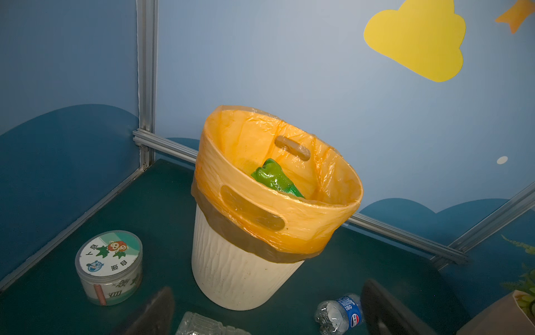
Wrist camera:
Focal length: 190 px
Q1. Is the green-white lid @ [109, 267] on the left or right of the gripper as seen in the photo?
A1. I'd say left.

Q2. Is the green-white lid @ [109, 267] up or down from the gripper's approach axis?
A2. It's down in the gripper's frame.

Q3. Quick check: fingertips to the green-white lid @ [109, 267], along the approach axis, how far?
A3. Roughly 0.128 m ahead of the tips.

